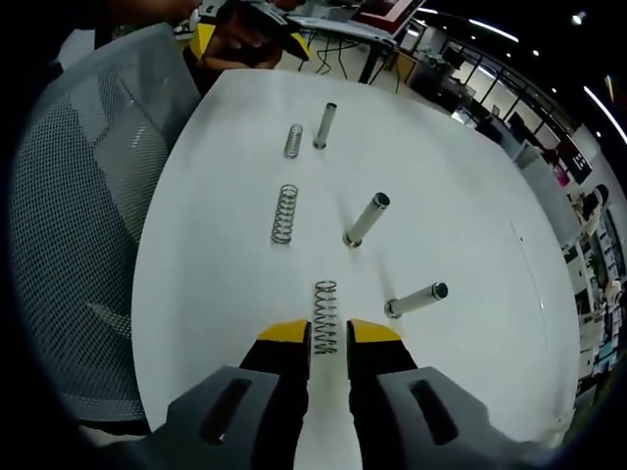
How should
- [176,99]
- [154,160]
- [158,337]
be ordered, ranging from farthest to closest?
[176,99] → [154,160] → [158,337]

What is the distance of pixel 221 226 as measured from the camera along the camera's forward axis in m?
0.156

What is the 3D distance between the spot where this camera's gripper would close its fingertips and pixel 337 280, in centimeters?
4.1

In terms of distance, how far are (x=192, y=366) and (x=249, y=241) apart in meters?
0.106

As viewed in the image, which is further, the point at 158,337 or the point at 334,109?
the point at 334,109

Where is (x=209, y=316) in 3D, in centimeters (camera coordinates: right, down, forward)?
(-7.6, 5.7, 11.9)

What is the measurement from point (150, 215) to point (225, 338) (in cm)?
12.8

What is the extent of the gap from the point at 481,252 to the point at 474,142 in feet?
1.741

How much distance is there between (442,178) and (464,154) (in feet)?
0.726

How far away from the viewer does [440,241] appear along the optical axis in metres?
0.209

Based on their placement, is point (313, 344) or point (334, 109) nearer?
point (313, 344)

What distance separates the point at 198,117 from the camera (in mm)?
228

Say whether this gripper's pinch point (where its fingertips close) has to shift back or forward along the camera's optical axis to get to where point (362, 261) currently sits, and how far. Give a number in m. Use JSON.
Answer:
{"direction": "forward", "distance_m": 0.046}

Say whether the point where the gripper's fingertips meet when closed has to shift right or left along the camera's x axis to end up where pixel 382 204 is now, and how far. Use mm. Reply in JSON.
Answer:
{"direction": "right", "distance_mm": 36}

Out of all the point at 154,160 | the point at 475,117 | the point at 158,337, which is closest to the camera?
the point at 158,337

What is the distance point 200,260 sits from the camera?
0.449ft

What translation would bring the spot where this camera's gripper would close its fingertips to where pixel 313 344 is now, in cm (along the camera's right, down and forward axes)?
(-1.0, 1.4, 0.2)

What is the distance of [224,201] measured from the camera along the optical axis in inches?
6.64

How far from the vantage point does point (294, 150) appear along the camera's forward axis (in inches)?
8.59

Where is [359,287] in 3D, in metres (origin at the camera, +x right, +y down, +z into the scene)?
(0.030, 0.043, 0.158)

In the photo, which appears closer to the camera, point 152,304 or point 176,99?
point 152,304

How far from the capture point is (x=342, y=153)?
0.244 meters

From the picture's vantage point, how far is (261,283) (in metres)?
0.141

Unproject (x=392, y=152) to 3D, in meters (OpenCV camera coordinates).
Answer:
(0.106, -0.120, 0.280)

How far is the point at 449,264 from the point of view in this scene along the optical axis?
0.194 meters

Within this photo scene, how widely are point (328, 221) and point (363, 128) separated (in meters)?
0.202

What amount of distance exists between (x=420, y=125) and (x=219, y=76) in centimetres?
46.8
